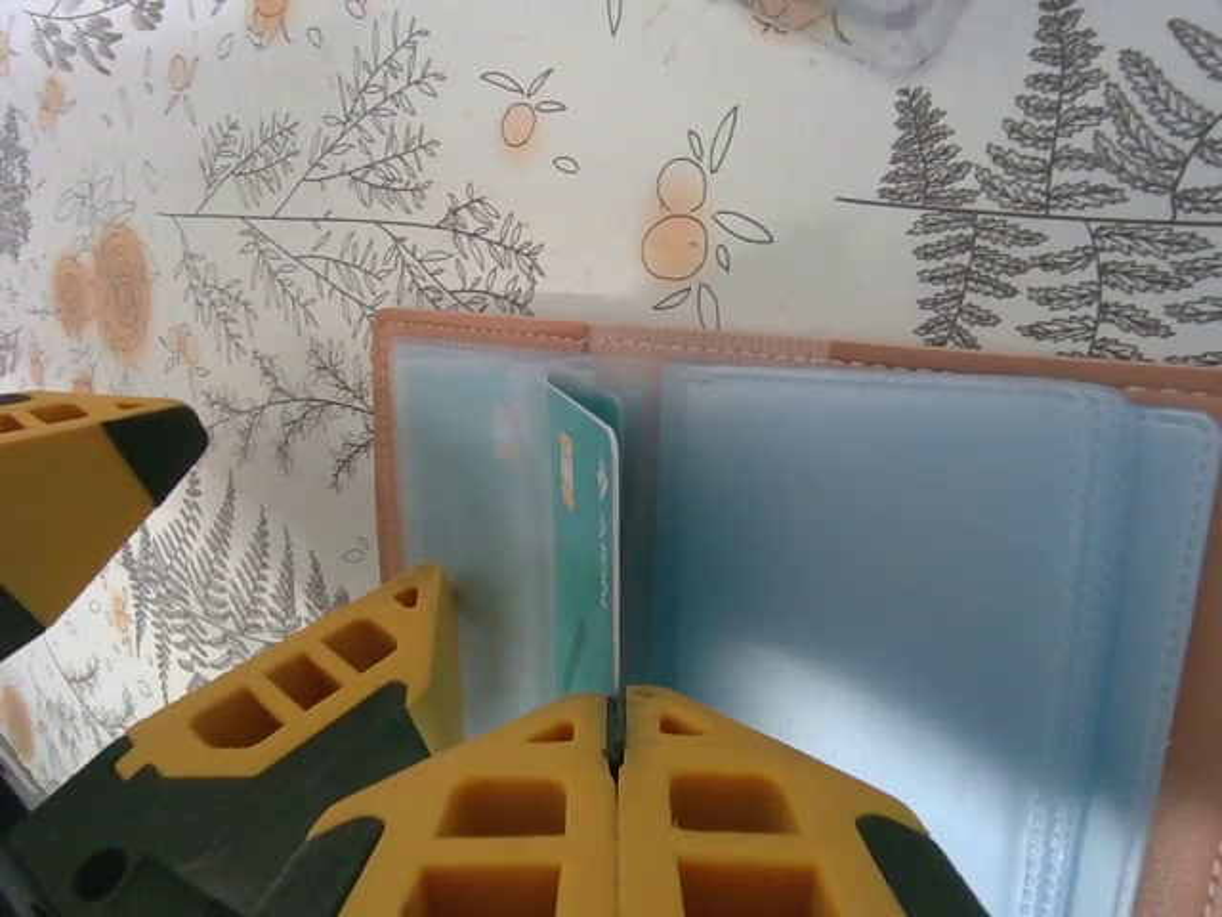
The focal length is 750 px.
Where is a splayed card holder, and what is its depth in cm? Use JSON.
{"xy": [927, 577], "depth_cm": 10.8}
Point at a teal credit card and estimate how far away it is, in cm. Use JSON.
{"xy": [583, 425], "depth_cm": 12.7}
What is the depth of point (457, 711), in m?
0.145
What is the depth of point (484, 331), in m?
0.155
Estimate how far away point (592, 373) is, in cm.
14.0
